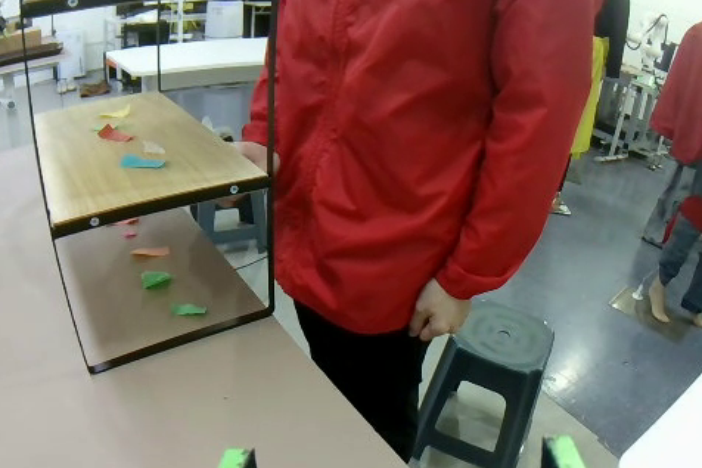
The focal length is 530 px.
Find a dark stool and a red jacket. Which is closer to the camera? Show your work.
Dark stool: pixel (500, 352), depth ≈ 127.7 cm
Red jacket: pixel (434, 59), depth ≈ 51.6 cm
Depths: 51.6 < 127.7
Answer: red jacket
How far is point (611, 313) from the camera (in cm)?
221.6
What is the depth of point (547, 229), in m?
2.848
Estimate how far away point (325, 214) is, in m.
0.654
